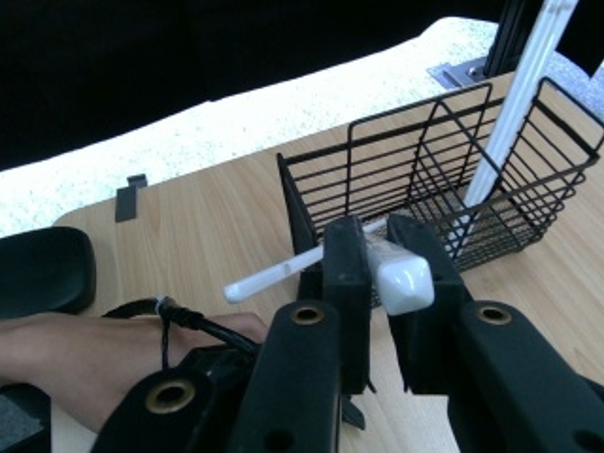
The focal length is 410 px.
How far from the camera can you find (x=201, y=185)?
447mm

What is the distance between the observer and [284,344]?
0.216ft

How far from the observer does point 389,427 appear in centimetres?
28.9

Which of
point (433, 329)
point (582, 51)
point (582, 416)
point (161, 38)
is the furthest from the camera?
point (582, 51)

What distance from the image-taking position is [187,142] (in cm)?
145.3

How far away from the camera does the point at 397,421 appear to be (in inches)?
11.42

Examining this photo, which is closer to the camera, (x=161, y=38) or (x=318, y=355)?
(x=318, y=355)

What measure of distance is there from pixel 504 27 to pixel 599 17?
29.2 centimetres

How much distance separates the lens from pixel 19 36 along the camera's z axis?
91.6 cm

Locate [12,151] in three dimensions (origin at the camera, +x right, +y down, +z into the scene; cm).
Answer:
(-75.0, -19.4, 112.5)

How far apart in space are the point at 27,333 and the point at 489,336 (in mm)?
292

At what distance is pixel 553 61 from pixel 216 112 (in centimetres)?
133.6

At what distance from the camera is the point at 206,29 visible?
1076 millimetres

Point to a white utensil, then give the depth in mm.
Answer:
[276,274], 174 mm

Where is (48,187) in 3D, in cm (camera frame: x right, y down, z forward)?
(-82.1, -12.6, 139.7)

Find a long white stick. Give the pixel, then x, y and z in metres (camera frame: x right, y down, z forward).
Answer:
(514, 104), at (0.156, -0.090, 0.289)

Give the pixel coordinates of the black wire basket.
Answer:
(521, 202)

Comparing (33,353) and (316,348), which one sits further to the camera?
(33,353)

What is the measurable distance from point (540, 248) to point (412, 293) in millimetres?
351

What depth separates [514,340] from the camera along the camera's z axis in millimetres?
62
